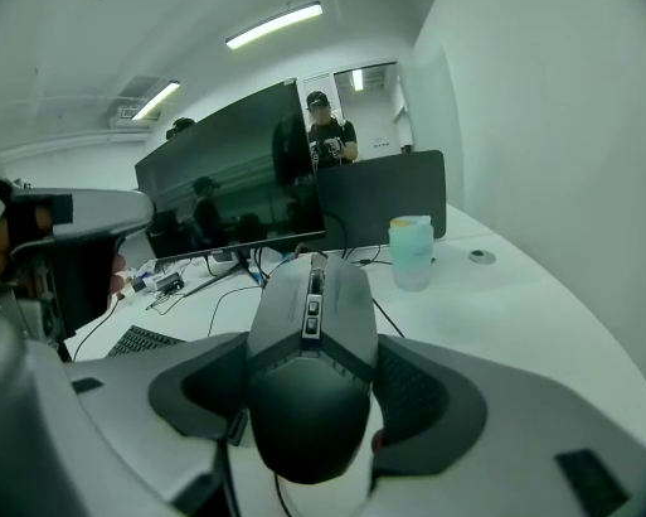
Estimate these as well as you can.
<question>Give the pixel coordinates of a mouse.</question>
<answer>(310, 361)</answer>
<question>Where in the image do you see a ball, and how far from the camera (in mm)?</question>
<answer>can't see any ball</answer>
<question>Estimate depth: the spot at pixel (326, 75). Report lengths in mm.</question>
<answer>1937 millimeters</answer>
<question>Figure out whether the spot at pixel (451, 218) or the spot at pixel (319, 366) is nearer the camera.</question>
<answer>the spot at pixel (319, 366)</answer>
